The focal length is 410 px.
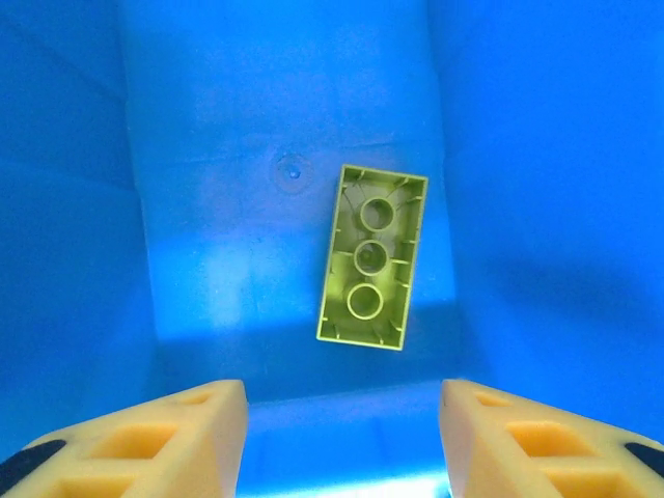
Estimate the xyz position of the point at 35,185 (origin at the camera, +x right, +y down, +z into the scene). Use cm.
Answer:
(-7.9, -1.7, 10.6)

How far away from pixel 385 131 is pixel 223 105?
66 millimetres

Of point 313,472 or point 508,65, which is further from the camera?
point 313,472

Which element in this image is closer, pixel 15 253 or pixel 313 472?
pixel 15 253

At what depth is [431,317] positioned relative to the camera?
169 mm

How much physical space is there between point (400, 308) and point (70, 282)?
0.105 m

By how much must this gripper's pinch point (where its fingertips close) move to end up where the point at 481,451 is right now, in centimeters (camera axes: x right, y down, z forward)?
(2.2, -0.2, -2.7)

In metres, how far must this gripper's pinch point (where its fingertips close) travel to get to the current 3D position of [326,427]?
0.073

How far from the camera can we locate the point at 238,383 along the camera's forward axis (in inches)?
3.47

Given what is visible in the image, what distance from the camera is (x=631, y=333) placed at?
79 mm

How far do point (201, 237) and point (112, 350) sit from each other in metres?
0.052

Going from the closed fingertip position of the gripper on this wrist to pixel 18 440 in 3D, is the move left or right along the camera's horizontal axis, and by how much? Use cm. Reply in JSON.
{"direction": "left", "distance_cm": 7.3}

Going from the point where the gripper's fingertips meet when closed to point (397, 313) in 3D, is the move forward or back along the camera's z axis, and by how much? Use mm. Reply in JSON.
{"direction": "forward", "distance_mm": 56}

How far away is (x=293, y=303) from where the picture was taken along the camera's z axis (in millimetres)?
166

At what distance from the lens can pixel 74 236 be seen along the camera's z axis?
120 mm

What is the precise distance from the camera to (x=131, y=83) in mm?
159

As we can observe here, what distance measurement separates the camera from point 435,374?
6.70 inches

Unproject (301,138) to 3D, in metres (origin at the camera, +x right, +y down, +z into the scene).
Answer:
(-0.014, -0.045, 0.164)

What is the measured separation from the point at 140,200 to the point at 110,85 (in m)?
0.044

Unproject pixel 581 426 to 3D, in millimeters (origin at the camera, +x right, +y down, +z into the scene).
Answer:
(41, 29, 67)

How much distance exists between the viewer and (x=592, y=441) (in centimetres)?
6.2

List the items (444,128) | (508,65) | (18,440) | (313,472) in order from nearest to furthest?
(18,440) → (508,65) → (313,472) → (444,128)

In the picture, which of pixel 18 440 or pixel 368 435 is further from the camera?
pixel 368 435

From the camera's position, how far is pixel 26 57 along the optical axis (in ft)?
0.353

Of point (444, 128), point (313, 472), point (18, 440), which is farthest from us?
point (444, 128)

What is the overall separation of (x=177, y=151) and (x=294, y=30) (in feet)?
0.221

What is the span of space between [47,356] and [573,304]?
13.0 centimetres
